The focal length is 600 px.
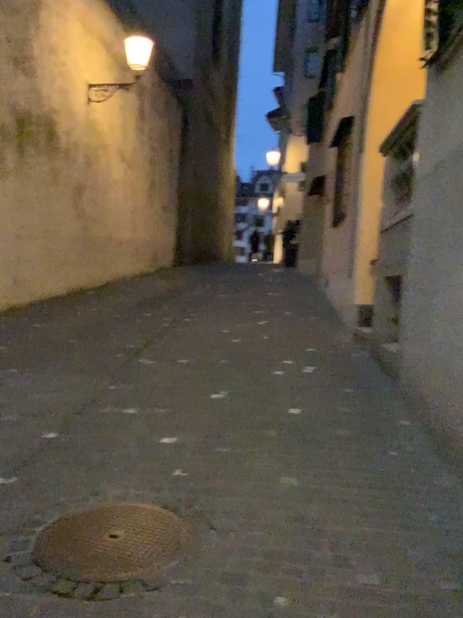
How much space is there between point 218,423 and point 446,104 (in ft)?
8.93

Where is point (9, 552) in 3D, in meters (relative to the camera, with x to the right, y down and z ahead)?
(-0.99, 1.08, 2.64)

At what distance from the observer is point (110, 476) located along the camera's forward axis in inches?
138

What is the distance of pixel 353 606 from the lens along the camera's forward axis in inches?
92.7

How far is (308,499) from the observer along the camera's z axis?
10.7ft

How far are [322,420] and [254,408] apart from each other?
569mm

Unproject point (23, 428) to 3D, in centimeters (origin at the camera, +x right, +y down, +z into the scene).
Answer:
(-147, 85, 423)

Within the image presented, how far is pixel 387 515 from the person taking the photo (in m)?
3.07

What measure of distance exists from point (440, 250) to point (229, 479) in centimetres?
210

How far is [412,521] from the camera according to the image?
9.93ft

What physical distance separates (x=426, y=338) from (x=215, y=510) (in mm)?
1859

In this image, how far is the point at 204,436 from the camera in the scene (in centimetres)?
418

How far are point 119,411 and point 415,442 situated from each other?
2.21 meters

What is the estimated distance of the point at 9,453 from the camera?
149 inches

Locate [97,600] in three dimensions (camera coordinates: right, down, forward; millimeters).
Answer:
(-526, 1139, 2321)

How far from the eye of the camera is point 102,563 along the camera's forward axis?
8.45 feet

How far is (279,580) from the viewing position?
250 cm

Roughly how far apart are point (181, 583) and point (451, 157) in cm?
321
